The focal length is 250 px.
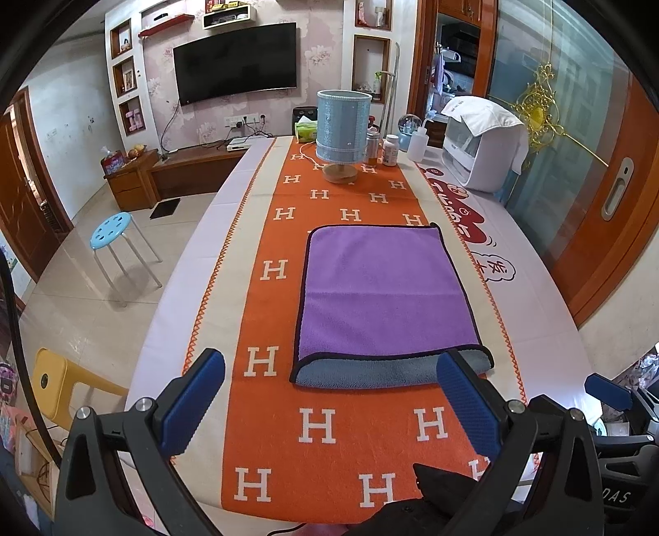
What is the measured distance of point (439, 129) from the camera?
1427 mm

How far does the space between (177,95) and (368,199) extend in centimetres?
231.8

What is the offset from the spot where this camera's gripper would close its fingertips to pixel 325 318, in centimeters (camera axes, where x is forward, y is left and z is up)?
(24.7, 0.4, -2.4)

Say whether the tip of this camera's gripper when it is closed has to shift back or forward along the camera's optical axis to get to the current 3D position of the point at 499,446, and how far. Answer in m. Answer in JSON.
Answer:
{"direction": "back", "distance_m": 0.078}

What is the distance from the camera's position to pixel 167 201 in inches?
78.81

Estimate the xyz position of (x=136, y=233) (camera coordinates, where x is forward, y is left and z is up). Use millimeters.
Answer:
(1683, 1631, 386)

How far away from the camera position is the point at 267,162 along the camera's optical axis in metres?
0.759

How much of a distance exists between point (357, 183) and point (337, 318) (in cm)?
43.6

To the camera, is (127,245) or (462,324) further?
(127,245)

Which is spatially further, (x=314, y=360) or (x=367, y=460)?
(x=314, y=360)

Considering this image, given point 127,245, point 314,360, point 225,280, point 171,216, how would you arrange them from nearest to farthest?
point 314,360, point 225,280, point 127,245, point 171,216

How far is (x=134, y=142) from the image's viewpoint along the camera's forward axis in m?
1.747

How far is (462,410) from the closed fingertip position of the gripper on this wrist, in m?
0.075

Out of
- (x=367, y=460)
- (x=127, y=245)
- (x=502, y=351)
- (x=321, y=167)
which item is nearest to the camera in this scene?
(x=367, y=460)

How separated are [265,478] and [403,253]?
438mm

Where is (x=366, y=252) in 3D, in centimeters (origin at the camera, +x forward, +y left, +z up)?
(47.5, -7.1, 5.1)

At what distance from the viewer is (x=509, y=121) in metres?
0.473

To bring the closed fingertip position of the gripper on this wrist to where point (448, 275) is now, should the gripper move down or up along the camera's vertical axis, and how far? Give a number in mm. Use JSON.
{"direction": "up", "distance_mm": 43}

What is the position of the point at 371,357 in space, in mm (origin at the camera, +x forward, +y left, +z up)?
(331, -58, -106)

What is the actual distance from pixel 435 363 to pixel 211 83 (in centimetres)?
245.2

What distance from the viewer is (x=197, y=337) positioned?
1.153 feet

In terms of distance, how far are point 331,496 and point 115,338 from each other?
156.8cm

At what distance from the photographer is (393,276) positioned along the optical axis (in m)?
0.439

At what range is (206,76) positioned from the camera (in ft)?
4.780

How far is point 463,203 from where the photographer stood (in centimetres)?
64.0

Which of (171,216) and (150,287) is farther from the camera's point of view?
(171,216)

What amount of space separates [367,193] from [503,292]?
40.7cm
